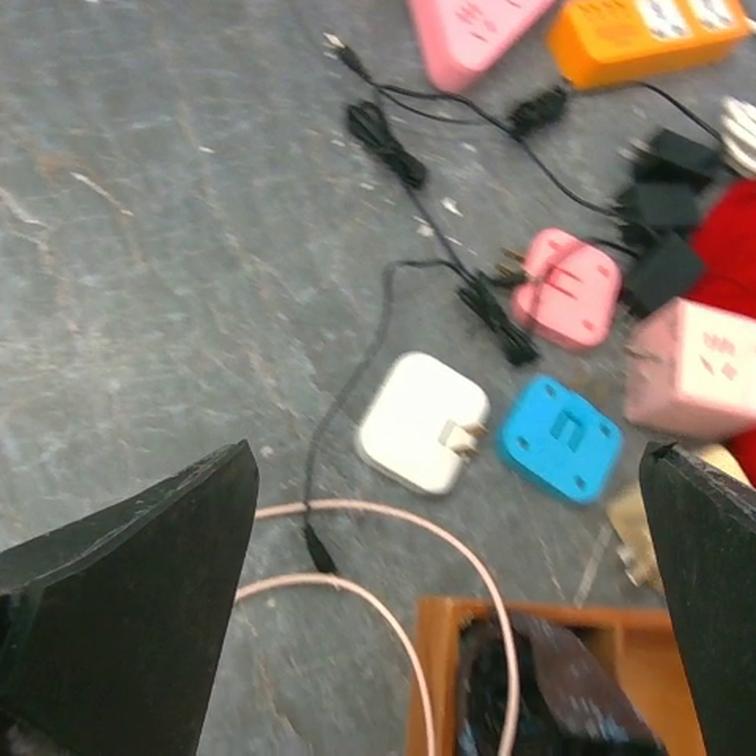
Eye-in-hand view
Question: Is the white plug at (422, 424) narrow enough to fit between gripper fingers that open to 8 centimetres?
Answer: yes

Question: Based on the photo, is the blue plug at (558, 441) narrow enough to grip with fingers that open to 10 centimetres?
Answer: yes

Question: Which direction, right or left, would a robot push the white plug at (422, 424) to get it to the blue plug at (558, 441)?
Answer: right

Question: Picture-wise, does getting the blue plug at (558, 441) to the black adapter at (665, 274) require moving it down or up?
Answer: up

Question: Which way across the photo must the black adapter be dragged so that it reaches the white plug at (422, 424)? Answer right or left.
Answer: left

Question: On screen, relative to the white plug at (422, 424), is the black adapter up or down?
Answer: up

